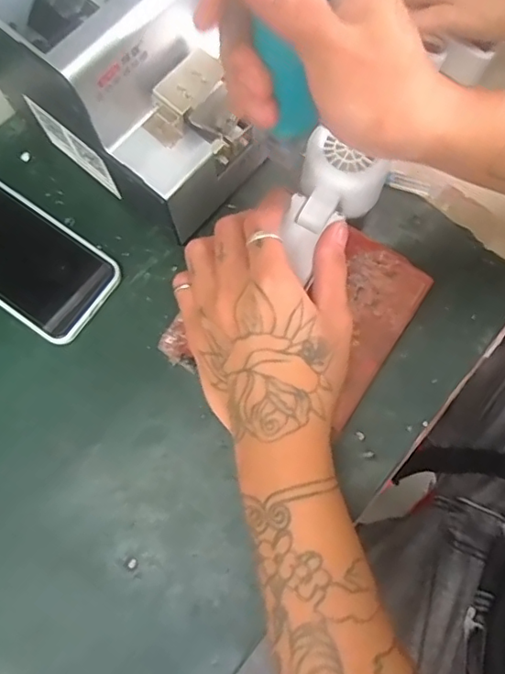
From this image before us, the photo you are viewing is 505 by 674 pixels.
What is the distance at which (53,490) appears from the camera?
0.383 metres

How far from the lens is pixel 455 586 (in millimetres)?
486

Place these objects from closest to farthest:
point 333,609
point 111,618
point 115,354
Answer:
point 333,609 < point 111,618 < point 115,354

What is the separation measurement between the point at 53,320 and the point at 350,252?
21.8cm

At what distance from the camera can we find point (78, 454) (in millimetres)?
389

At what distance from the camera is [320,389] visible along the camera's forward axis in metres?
0.313

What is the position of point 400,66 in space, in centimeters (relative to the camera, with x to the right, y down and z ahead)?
(6.7, -12.3, 24.5)

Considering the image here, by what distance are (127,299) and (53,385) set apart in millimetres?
80

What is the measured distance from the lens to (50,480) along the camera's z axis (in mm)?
384

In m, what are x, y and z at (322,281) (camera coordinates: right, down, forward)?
(0.043, -0.034, 0.338)

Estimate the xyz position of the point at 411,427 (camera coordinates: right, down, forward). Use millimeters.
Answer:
(110, 62, 388)

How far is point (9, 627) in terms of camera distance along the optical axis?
0.367 metres

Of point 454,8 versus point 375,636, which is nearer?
point 375,636

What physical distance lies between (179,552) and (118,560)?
0.039 meters

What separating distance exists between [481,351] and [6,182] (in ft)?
1.251

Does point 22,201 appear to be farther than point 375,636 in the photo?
Yes

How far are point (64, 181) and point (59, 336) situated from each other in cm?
12.9

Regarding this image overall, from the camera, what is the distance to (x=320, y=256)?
1.119 feet

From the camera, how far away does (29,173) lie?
1.443 ft

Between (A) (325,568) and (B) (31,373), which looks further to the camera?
(B) (31,373)

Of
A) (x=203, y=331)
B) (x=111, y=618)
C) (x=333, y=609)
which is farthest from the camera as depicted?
(x=111, y=618)

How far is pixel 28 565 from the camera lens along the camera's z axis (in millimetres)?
375

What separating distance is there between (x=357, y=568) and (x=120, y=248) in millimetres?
278
